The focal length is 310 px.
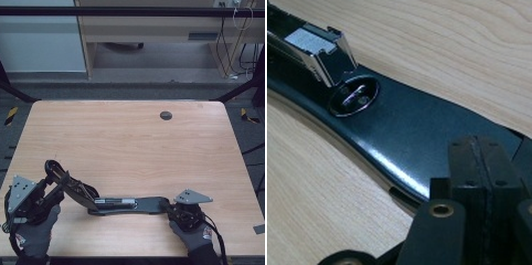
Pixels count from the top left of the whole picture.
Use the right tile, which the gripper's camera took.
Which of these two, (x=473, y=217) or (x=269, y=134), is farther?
(x=269, y=134)

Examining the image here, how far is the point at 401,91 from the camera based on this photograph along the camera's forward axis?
0.501ft

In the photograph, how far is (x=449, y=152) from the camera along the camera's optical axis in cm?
9.0

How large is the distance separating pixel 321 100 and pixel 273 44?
3.7 cm

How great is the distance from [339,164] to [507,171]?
3.79 inches

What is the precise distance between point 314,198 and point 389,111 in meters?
0.053

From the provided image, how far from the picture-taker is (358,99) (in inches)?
6.12

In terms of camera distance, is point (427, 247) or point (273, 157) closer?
point (427, 247)

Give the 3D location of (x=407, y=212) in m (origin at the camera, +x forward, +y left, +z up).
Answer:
(0.128, -0.004, -0.034)

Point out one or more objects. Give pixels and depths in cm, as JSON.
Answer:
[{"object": "metal magazine", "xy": [273, 30], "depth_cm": 16.0}]

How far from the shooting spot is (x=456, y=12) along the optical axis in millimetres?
211

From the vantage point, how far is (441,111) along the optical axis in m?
0.138

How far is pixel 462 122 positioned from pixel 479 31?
0.291 feet

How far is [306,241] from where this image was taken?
0.133 meters

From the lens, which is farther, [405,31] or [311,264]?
[405,31]

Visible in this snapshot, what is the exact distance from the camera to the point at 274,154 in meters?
0.171

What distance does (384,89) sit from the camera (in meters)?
0.156

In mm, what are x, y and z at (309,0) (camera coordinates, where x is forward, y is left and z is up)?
(276, 74, 112)
